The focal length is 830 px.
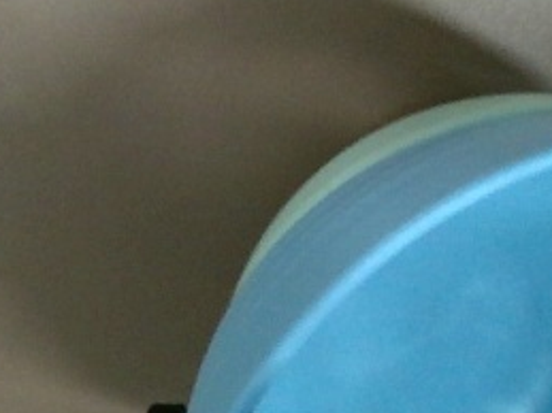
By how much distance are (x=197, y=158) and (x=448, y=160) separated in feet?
0.289

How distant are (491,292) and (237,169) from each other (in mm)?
67

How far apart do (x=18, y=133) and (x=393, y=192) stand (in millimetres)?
106

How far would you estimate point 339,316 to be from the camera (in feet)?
0.628

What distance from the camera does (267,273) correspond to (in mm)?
137

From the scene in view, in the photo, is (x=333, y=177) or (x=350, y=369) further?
(x=350, y=369)

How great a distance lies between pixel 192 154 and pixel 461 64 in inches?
2.70

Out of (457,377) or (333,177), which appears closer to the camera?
(333,177)

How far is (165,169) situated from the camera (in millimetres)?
204

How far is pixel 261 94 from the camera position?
7.76 inches

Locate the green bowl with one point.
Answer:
(425, 126)

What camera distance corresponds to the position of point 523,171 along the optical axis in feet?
0.383

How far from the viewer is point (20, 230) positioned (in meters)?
0.208

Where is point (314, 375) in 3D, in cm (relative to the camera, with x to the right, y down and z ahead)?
(0.9, 3.9, 19.5)

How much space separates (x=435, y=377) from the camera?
0.203m

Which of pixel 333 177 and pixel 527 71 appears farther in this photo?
pixel 527 71

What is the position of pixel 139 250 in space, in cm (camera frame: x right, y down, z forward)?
(-3.6, 1.1, 21.5)

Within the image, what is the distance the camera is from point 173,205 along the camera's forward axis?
21.0cm
